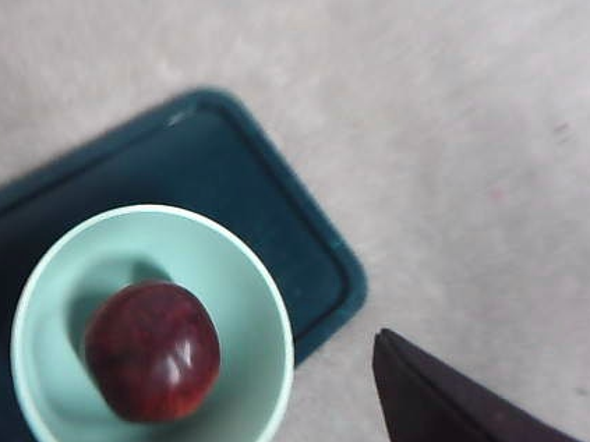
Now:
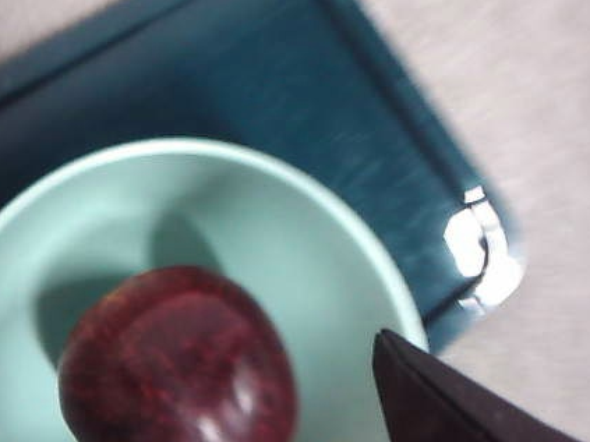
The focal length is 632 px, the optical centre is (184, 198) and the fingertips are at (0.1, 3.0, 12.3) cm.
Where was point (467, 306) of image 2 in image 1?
[333, 321]
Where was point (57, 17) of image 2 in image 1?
[76, 140]
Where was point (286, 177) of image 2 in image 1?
[213, 227]
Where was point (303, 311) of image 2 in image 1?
[225, 310]
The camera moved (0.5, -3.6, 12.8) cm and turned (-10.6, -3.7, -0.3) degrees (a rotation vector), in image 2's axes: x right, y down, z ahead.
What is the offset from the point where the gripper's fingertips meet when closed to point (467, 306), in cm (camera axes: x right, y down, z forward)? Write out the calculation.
Match in image 1: (333, 321)
Lens distortion: small
With the camera's turn undone = (333, 321) rotated by (10.6, 3.7, 0.3) degrees = (373, 204)
Shift in y = 204 - 306 = -102 px
Pixels from centre = 204 - 198 = 6 px
Depth = (focal length * move down - pixels from centre * move ahead) / shift = (632 * (-3.6) - 6 * 12.8) / (-102) = (-2275.2 - 76.8) / (-102) = -2352 / (-102) = 23.1 cm
Right of the camera = (x - centre x) * depth / focal length = (467 - 184) * 23.1 / 632 = 10.3 cm
Down from the camera = (y - centre y) * depth / focal length = (306 - 198) * 23.1 / 632 = 3.9 cm
From the fingertips = (right, down, depth) - fingertips = (10.3, 3.9, 23.1) - (0.1, 3.0, 12.3) = (10.2, 0.9, 10.8) cm
Between the fingers? no
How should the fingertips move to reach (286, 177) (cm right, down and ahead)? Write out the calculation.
Match in image 1: (213, 227)
Lens distortion: small
With the camera's turn undone = (213, 227) rotated by (10.6, 3.7, 0.3) degrees = (255, 110)
Shift in y = 110 - 177 = -67 px
Pixels from centre = 110 - 198 = -88 px
Depth = (focal length * move down - pixels from centre * move ahead) / shift = (632 * (-3.6) - (-88) * 12.8) / (-67) = (-2275.2 - (-1126.4)) / (-67) = -1148.8 / (-67) = 17.1 cm
Right of the camera = (x - centre x) * depth / focal length = (286 - 184) * 17.1 / 632 = 2.8 cm
Down from the camera = (y - centre y) * depth / focal length = (177 - 198) * 17.1 / 632 = -0.6 cm
From the fingertips = (right, down, depth) - fingertips = (2.8, -0.6, 17.1) - (0.1, 3.0, 12.3) = (2.7, -3.6, 4.8) cm
Between the fingers? no
